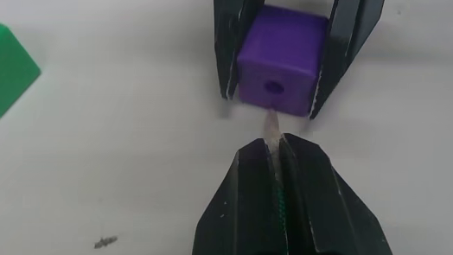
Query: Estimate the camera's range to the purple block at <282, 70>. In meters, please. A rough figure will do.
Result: About 0.13 meters
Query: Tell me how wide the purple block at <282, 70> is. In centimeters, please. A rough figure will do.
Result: About 3 centimeters
